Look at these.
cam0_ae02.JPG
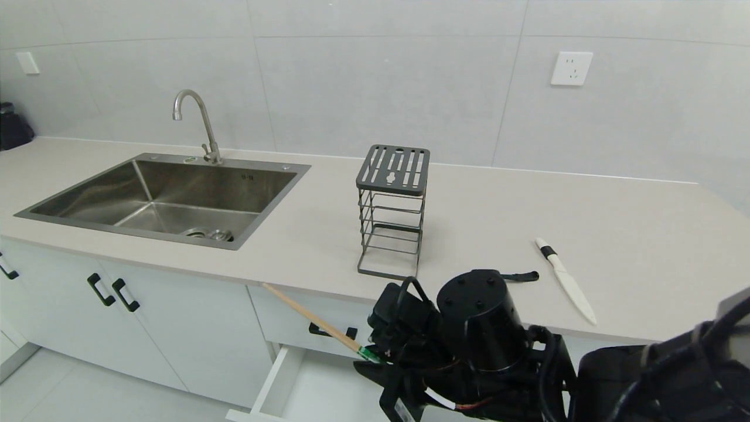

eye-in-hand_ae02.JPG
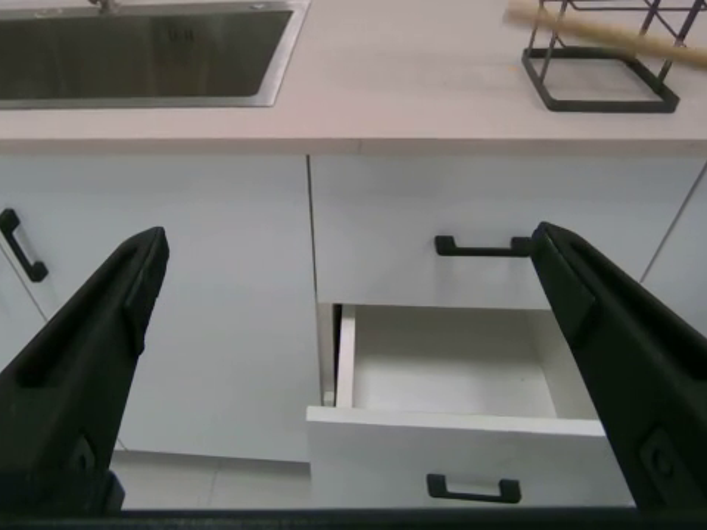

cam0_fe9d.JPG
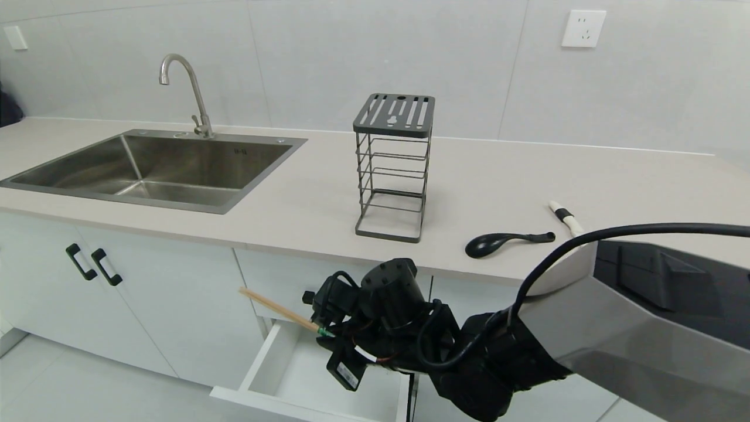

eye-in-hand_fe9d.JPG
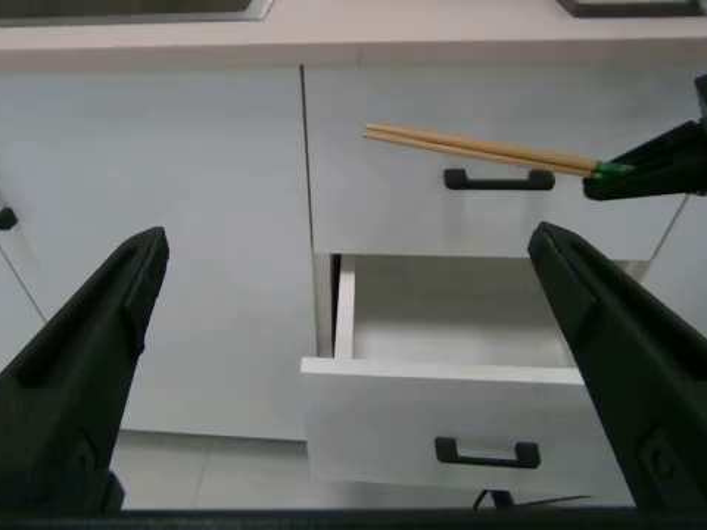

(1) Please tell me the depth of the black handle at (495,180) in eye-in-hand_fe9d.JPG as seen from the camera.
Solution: Approximately 479mm.
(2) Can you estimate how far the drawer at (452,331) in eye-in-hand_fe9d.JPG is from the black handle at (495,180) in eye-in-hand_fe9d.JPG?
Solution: Approximately 289mm.
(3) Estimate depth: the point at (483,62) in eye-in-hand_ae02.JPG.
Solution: Approximately 603mm.
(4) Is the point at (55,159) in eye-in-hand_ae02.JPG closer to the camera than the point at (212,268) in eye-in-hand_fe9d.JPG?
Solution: Yes.
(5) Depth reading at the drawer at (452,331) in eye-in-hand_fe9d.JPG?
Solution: Approximately 707mm.
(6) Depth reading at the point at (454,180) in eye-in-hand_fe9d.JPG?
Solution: Approximately 478mm.
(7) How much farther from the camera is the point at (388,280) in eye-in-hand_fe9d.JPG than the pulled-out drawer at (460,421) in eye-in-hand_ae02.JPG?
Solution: 271mm.
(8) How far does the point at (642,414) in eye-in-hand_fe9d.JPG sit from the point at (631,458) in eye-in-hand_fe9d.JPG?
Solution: Approximately 10mm.
